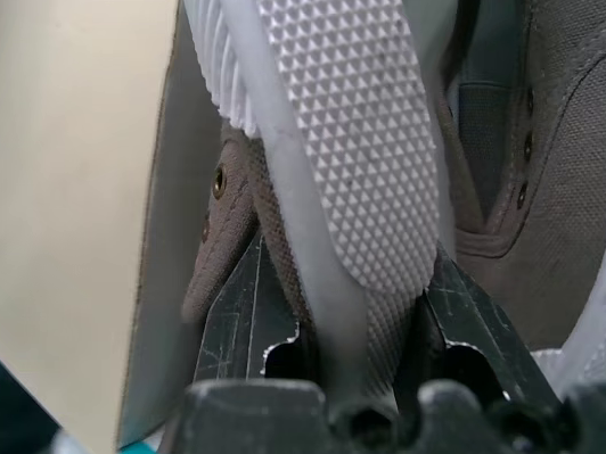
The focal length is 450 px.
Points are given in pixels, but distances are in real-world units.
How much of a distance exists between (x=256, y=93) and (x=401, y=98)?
18 millimetres

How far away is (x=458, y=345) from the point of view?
60mm

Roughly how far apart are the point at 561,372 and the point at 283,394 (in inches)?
2.03

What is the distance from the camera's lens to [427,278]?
0.218ft

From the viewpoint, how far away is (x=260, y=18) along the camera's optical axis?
0.055 meters

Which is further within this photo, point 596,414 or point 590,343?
point 590,343

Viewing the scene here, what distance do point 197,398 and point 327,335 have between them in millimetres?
20

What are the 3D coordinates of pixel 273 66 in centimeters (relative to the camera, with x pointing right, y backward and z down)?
(-0.4, -5.5, -2.0)

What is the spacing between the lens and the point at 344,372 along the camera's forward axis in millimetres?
66

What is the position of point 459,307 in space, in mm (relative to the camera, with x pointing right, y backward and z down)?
(23, -65, 12)

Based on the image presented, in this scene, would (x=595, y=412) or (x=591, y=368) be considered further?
(x=591, y=368)

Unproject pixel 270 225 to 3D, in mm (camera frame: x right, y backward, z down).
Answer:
(-5, -62, 0)

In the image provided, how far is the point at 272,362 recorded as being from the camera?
0.193 ft

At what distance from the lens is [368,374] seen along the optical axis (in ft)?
0.222

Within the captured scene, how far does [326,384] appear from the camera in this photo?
66 mm

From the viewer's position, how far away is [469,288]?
0.069m

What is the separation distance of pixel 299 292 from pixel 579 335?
49mm

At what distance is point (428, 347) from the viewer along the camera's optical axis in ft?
0.206
